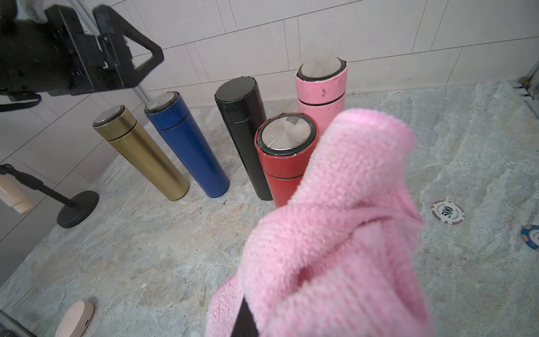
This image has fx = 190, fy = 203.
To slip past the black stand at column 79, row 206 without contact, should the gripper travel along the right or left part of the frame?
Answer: right
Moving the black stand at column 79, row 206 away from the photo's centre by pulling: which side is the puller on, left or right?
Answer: left
